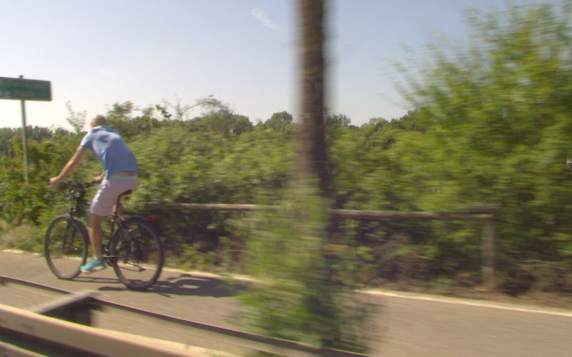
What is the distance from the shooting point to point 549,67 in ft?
15.4

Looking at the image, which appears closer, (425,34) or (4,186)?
(425,34)

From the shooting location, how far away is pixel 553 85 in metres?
4.60

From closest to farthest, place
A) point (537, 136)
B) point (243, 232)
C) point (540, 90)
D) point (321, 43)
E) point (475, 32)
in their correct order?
point (321, 43) → point (540, 90) → point (537, 136) → point (475, 32) → point (243, 232)

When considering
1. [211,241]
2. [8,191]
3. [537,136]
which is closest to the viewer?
[537,136]

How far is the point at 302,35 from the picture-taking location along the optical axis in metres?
2.41

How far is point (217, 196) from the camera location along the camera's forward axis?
6.61 m

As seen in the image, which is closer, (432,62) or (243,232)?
(432,62)

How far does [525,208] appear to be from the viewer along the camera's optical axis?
483 centimetres

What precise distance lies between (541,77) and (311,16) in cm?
316

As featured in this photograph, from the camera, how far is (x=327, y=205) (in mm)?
2269

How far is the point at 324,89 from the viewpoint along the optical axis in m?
2.40

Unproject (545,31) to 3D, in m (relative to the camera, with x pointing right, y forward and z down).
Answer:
(2.42, 4.88, -1.33)

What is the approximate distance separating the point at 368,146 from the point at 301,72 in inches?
176

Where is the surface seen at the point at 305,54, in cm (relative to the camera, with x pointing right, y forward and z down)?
(9, 242, -56)

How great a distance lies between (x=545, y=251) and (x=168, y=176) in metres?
4.32

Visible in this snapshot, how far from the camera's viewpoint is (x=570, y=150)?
4.69 m

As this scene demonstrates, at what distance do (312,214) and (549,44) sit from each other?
3.54 metres

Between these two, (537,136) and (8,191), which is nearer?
(537,136)

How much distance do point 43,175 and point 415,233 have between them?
589 cm

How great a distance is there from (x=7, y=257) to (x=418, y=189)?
5.43 meters

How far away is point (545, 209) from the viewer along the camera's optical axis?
4.68m

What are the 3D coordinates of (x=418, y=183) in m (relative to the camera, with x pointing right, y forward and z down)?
(1.64, 6.46, 0.06)
